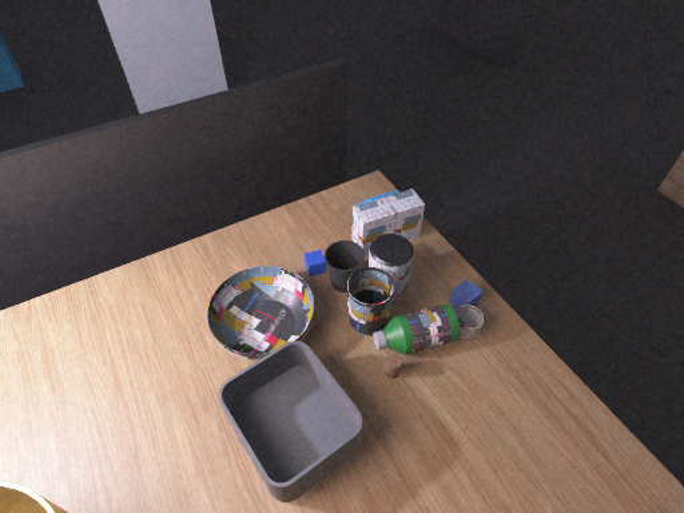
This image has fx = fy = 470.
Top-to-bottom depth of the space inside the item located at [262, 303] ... 5.3cm
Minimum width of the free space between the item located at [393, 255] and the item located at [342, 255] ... 0.8cm
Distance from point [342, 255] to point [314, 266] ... 5.6cm
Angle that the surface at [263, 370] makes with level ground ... 90 deg
